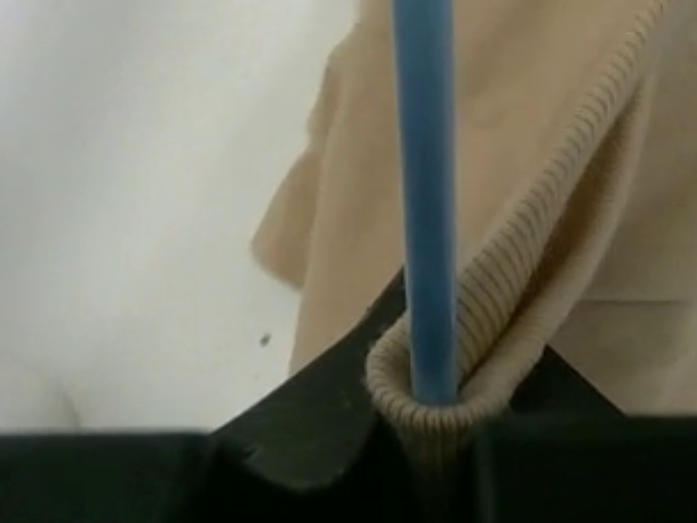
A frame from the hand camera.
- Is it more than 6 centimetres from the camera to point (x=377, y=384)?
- Yes.
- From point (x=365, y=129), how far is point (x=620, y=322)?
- ~8.8 centimetres.
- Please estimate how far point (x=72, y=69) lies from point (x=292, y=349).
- ~11.5 centimetres.
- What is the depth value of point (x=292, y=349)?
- ~30.4 centimetres.
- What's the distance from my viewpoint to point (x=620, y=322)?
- ~23.7 centimetres.
